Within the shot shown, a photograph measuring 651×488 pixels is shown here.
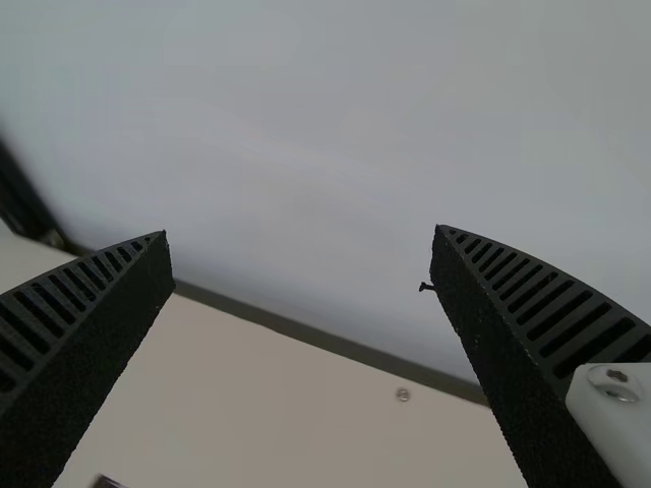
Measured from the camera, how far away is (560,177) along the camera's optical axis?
295mm

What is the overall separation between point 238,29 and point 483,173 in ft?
0.719

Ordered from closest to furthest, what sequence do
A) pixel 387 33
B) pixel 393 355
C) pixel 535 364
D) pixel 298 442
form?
pixel 535 364 → pixel 387 33 → pixel 298 442 → pixel 393 355

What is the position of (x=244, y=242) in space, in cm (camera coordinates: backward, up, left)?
(-48.6, 0.1, 9.9)

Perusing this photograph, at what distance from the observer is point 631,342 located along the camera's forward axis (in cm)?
6.9

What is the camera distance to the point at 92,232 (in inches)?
23.81

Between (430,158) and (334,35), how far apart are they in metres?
0.118

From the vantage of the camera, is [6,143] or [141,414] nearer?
[141,414]

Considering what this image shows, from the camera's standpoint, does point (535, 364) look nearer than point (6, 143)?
Yes

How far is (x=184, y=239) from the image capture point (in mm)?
527

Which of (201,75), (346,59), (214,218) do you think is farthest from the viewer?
(214,218)

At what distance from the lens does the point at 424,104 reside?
0.292 m

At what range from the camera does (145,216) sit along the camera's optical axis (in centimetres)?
52.3

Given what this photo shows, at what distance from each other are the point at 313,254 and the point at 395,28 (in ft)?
0.834

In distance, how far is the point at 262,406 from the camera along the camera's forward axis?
1.414ft

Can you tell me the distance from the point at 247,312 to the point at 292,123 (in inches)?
11.64

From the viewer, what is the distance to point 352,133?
0.330 meters

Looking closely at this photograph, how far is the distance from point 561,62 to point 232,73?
0.790 ft

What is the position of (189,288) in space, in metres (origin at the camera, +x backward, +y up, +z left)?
(-0.576, -0.065, 0.197)

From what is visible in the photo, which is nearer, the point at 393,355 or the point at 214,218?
the point at 214,218

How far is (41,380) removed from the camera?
0.220 feet

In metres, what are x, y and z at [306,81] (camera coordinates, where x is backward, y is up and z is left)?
(-0.312, 0.127, 0.015)

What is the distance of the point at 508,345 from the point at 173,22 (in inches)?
13.66
